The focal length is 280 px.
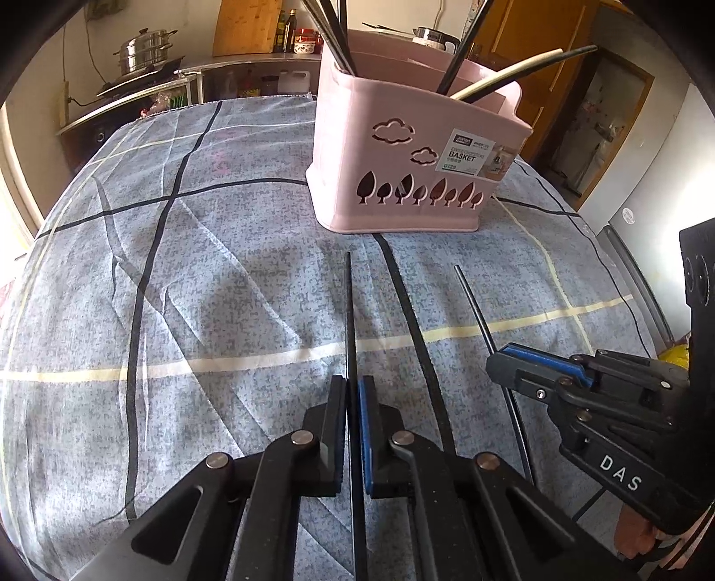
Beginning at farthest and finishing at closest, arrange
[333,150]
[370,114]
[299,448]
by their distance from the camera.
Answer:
1. [333,150]
2. [370,114]
3. [299,448]

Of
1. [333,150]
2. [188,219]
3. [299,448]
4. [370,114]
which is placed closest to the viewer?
[299,448]

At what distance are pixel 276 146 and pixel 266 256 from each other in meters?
0.161

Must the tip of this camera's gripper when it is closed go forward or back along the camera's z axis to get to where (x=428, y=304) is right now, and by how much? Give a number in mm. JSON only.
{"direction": "forward", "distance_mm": 37}

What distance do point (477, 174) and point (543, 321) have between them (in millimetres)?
125

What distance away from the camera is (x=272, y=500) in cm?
5.4

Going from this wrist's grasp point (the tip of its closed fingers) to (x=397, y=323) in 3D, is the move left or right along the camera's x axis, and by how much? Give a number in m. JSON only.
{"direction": "right", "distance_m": 0.025}

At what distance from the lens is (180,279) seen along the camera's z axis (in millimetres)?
145

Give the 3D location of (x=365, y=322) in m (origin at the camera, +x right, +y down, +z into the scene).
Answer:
(0.006, 0.005, 0.154)

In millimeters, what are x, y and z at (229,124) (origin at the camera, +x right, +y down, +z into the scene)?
(-163, -247, 270)

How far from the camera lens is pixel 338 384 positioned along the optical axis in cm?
11.2

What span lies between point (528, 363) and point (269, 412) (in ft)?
0.429

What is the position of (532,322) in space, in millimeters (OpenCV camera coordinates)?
(136, 7, 179)

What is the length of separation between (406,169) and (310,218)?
7.8 centimetres

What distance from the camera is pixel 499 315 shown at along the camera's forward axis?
17.6 cm

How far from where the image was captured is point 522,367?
0.399 ft

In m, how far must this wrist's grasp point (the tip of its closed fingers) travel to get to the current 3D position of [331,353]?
0.020

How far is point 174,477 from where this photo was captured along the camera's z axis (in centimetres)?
9.1

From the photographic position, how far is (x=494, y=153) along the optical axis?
0.510ft

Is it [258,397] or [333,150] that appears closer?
[258,397]

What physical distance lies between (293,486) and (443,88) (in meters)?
0.218

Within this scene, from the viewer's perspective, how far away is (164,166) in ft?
0.672

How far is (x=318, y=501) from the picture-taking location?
0.334 feet

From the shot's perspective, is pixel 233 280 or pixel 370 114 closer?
pixel 370 114

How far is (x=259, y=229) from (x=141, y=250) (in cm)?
9.2

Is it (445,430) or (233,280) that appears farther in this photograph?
(233,280)

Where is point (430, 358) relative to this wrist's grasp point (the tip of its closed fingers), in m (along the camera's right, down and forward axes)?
(0.043, -0.009, 0.019)
